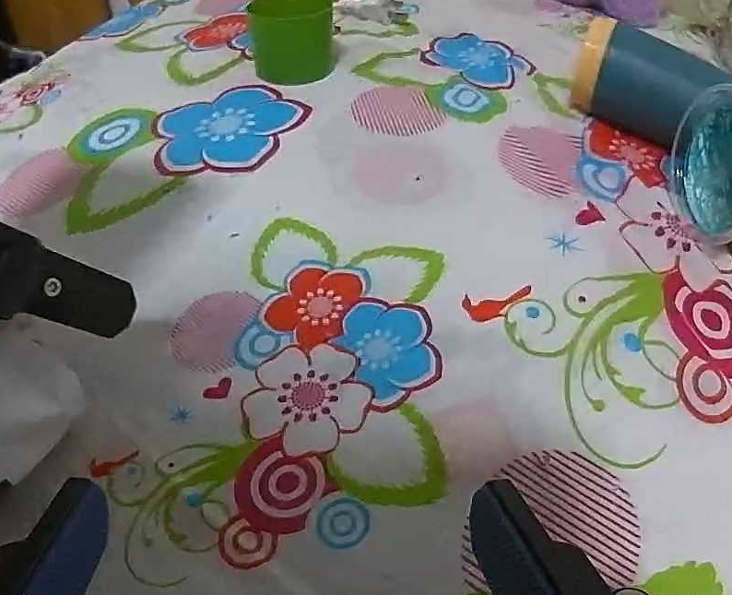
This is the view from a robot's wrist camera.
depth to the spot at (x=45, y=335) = 19.8 centimeters
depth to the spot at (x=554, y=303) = 21.5 centimeters
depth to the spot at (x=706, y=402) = 18.5 centimeters
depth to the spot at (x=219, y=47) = 36.9 centimeters
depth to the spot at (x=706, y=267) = 23.2 centimeters
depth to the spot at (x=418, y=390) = 18.8 centimeters
